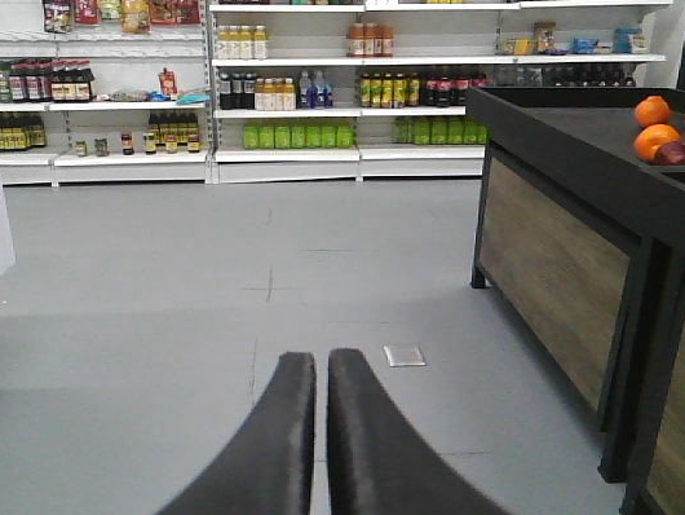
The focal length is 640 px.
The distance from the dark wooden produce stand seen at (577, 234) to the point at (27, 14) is 3.60 m.
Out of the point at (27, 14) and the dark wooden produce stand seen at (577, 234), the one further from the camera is the point at (27, 14).
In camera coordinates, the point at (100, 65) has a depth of 3.91 m.
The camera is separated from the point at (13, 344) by 2.04 m.
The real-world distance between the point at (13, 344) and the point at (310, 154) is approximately 2.24 m.
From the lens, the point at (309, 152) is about 3.94 m away.
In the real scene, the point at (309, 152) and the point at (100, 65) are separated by 1.41 m, point to point.
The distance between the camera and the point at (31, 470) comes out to 1.51 m.
